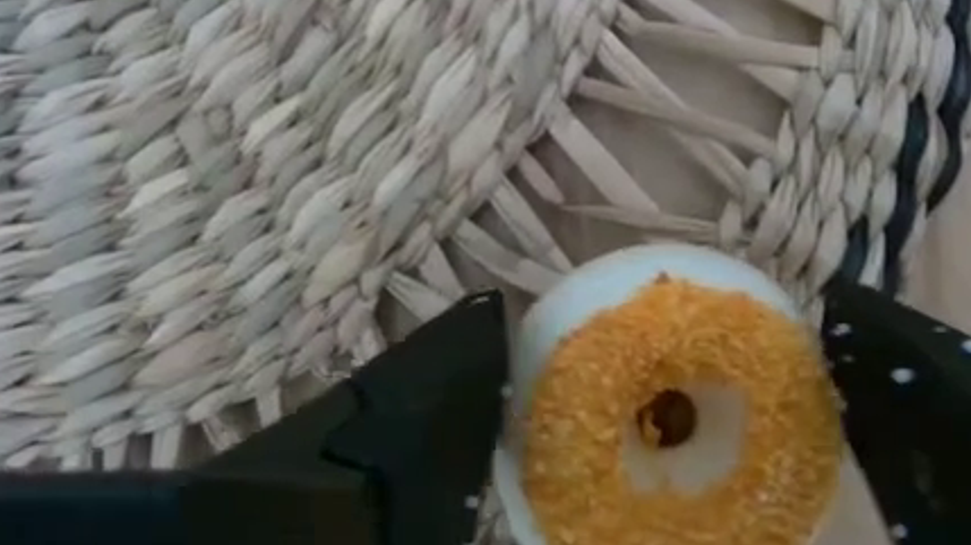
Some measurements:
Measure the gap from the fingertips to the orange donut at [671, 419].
Around 1.8 cm to the orange donut at [671, 419].
